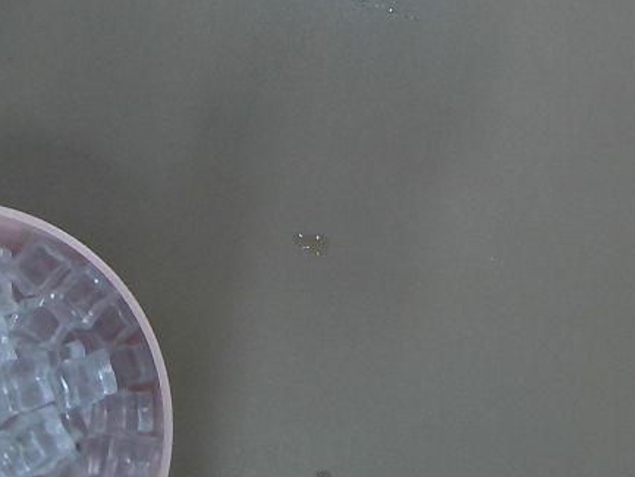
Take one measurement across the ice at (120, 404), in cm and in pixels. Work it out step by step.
True size ≈ 1.9 cm
Endpoints: (120, 391), (122, 430)
Size in pixels = √((122 − 120)² + (430 − 391)²) = 39 px
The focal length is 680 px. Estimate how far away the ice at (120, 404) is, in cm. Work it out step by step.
Depth = focal length × true size / size in pixels = 680 × 1.9 / 39 = 33.1 cm
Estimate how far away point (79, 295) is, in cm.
33.0
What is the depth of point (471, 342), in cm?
40.3
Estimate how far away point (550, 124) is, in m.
0.423
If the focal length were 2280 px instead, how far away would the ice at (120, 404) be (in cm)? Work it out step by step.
Depth = focal length × true size / size in pixels = 2280 × 1.9 / 39 = 111.1 cm
